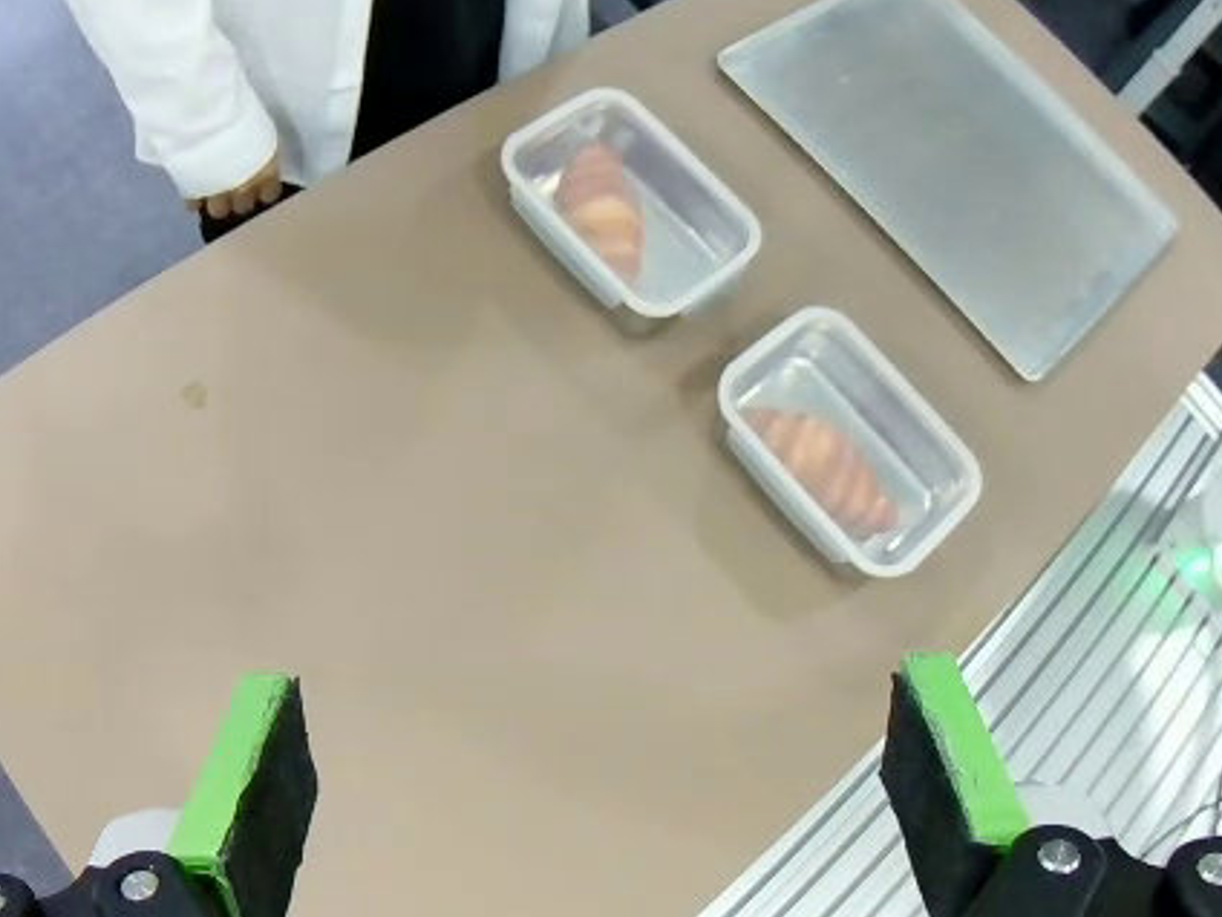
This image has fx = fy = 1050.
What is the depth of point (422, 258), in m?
0.785
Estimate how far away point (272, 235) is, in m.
0.771
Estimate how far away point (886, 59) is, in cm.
96.7
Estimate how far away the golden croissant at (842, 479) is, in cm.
78.3
